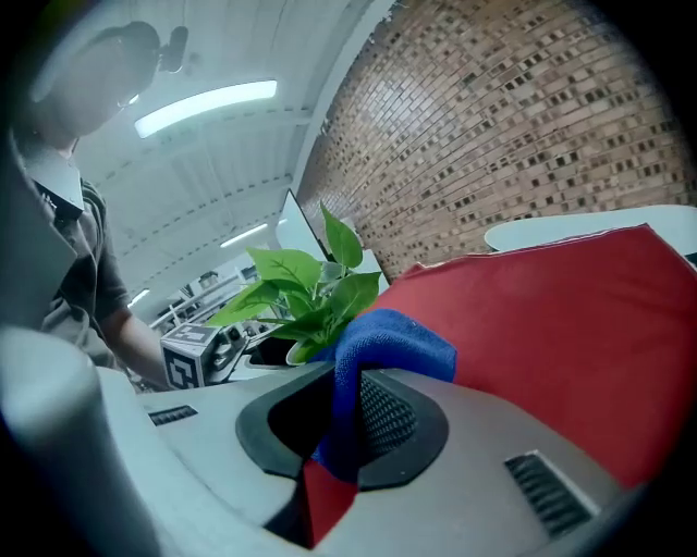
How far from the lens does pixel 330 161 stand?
2.034m

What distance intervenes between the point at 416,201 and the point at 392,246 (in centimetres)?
65.6

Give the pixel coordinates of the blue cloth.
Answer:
(387, 338)

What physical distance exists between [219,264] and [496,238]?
6378mm

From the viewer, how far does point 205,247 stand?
404.2 cm

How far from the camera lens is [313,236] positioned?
1.649 meters

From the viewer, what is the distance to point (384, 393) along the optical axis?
0.075 meters

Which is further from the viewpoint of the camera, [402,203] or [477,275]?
[402,203]

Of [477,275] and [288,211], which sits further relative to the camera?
[288,211]

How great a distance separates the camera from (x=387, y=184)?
5.136 feet

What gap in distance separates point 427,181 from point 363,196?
0.883 m

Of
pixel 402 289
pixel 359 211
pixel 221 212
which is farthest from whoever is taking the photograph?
pixel 221 212

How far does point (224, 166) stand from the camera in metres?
2.079

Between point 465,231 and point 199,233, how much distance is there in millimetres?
5173

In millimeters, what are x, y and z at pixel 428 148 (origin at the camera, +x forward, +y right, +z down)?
(1047, 671, -1061)

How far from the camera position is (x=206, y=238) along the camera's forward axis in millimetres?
3696

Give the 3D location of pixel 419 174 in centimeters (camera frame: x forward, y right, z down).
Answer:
(123.8, 65.2, -92.3)

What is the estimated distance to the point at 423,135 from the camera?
3.318 ft
